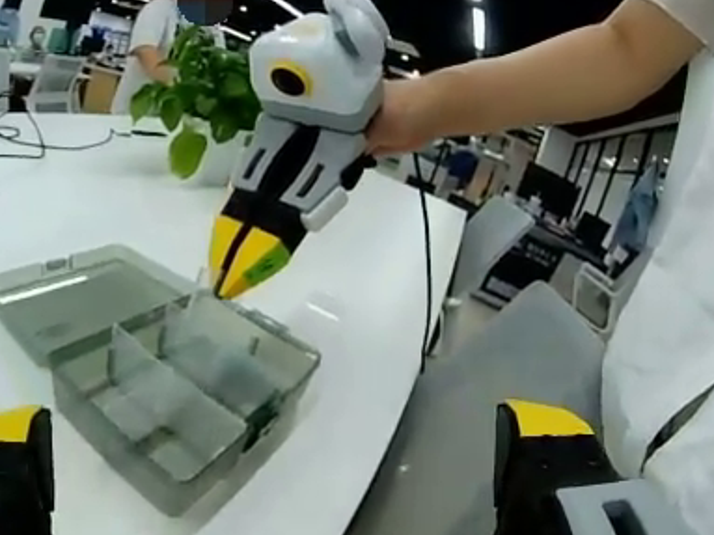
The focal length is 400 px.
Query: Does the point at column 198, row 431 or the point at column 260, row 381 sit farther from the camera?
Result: The point at column 260, row 381
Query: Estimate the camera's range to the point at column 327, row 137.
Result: ~24.5 cm
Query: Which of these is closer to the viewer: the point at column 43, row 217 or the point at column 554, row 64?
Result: The point at column 554, row 64
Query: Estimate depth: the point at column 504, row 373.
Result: ~30.2 cm
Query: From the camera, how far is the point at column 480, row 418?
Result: ~27.8 cm
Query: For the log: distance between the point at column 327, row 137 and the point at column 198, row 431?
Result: ~20.7 cm
